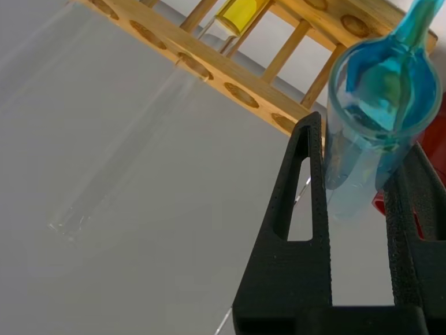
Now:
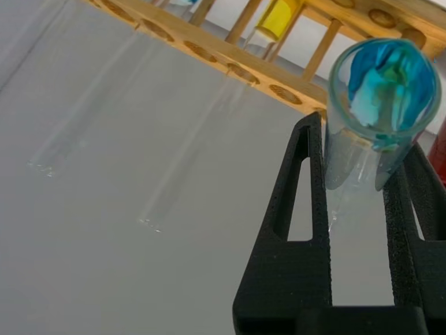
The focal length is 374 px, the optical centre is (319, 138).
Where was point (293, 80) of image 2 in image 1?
[252, 80]
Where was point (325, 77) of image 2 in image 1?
[288, 80]
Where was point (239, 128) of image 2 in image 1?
[188, 124]
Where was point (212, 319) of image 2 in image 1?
[135, 331]
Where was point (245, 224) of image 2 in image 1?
[183, 229]
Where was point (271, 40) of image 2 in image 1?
[231, 33]
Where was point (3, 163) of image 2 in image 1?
out of view
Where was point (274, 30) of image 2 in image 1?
[236, 23]
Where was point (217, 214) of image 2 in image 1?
[153, 216]
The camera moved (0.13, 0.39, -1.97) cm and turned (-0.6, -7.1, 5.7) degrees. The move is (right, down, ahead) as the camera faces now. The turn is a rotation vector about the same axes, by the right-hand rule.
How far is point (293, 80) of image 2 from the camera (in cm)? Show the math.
Match in image 1: (252, 80)
Lens distortion: small
With the camera's turn undone = (252, 80) rotated by (0.6, 7.1, -5.7) degrees = (293, 81)
Disparity in y = 81 - 80 = 1 px, too small to triangulate
Depth ≈ 21.0 cm
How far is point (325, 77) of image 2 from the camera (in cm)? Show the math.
Match in image 1: (288, 80)
Lens distortion: small
With the camera's turn undone = (288, 80) rotated by (0.6, 7.1, -5.7) degrees = (329, 77)
Disparity in x = 329 - 325 = 4 px, too small to triangulate
Depth ≈ 43.2 cm
